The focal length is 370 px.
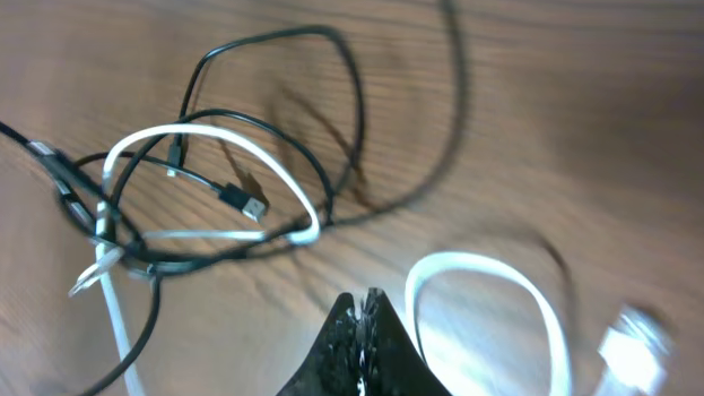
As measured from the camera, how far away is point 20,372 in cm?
42.6

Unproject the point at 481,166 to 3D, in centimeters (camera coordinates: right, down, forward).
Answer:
(6.9, -1.7, 19.5)

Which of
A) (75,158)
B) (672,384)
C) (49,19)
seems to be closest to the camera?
(672,384)

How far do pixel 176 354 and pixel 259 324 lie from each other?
0.097 meters

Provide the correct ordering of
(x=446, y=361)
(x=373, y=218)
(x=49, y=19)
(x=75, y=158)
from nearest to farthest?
1. (x=446, y=361)
2. (x=373, y=218)
3. (x=75, y=158)
4. (x=49, y=19)

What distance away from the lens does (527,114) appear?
186 mm

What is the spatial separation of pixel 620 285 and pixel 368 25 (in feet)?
0.648

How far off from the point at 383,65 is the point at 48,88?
1.451 ft

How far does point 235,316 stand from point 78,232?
0.781 feet

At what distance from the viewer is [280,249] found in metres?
0.255

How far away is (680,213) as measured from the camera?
15.5 centimetres

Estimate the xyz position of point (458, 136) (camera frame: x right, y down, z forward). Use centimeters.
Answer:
(5.8, -3.4, 20.2)

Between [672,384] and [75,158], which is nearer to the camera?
[672,384]

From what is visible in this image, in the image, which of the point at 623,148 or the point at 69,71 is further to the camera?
the point at 69,71

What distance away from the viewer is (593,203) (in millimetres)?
170

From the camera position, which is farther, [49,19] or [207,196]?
[49,19]

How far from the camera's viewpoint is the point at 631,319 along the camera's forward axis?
0.161 m

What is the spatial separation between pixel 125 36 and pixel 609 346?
0.458 m

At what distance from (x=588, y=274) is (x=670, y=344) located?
39mm

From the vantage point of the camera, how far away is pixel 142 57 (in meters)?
0.347

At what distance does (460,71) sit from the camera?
203 mm

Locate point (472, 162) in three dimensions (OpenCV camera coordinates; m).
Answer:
(0.065, -0.019, 0.197)

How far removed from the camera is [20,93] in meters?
0.471
